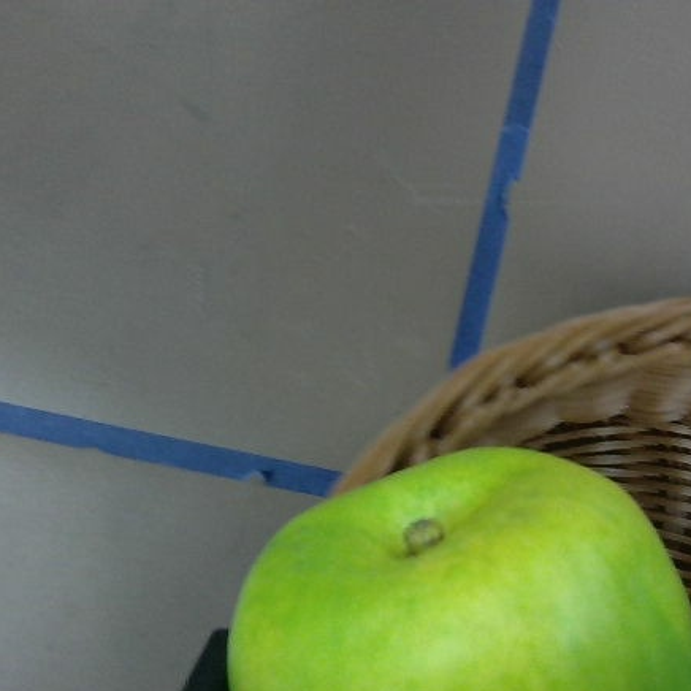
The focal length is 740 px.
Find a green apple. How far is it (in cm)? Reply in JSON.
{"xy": [482, 606], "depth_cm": 11.1}
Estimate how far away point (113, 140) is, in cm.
24.3
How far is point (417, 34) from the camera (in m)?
0.251
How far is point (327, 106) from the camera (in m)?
0.250
